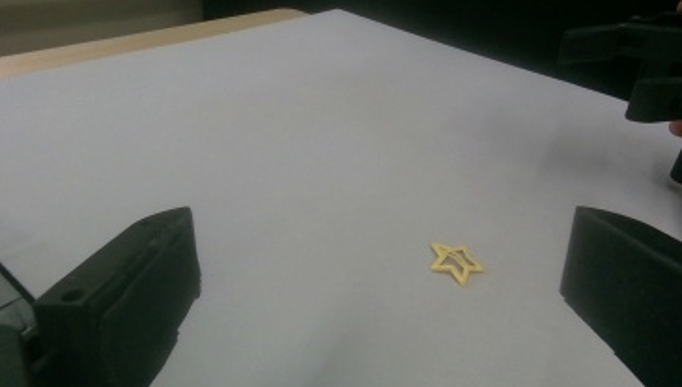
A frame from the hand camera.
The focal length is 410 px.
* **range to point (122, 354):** 62mm
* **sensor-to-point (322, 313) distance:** 190mm
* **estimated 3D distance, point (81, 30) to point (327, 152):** 1351mm
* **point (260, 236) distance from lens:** 224mm
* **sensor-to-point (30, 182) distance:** 232mm
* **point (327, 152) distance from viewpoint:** 300mm
